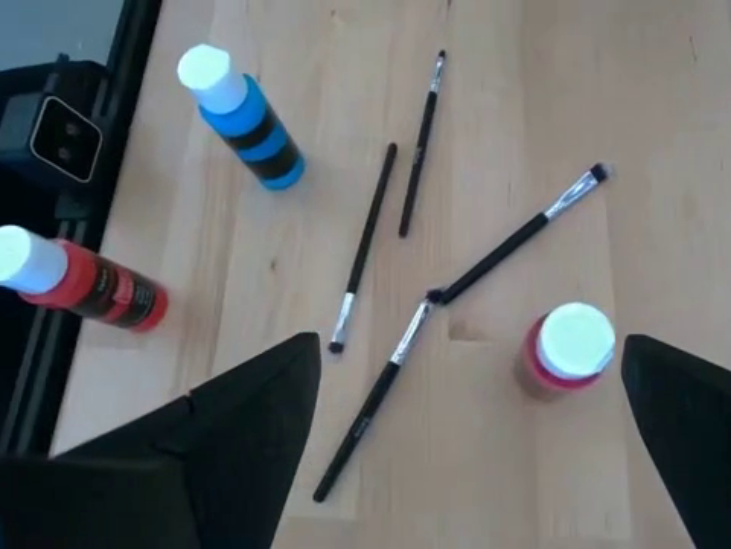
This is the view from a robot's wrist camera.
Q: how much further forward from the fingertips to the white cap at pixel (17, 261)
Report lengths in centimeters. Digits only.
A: 10.8
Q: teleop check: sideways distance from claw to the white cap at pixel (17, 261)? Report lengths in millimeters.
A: left 193
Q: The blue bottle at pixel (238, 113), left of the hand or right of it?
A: left
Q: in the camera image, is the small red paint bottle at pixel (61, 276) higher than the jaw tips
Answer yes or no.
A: yes
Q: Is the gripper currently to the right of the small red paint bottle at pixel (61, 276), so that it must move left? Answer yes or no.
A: yes
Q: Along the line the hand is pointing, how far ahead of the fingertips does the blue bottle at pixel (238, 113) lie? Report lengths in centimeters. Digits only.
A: 17.3
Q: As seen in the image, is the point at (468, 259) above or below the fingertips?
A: above
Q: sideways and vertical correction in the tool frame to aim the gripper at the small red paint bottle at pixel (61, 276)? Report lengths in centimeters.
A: left 18.7 / down 2.9
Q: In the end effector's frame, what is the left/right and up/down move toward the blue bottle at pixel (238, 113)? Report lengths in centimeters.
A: left 11.1 / up 4.2
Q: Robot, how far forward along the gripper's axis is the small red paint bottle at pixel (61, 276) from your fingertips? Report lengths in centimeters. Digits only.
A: 12.2
